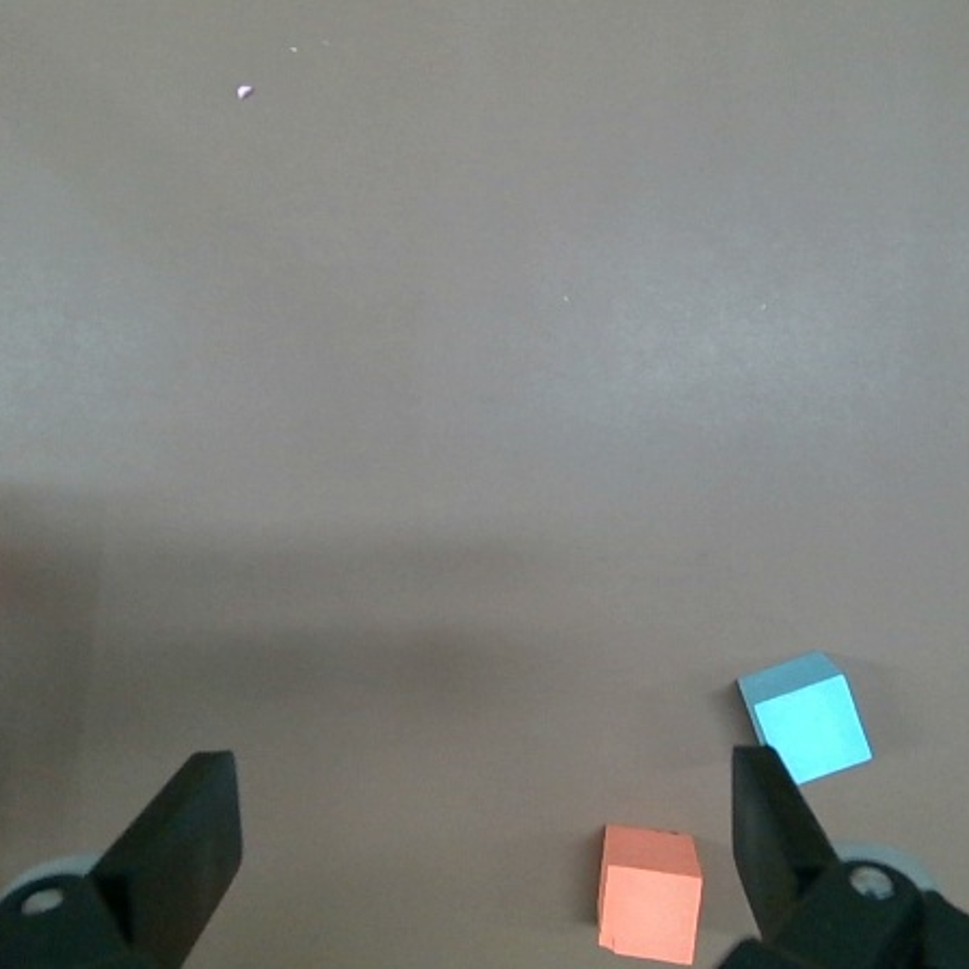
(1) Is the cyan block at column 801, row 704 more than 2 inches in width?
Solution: Yes
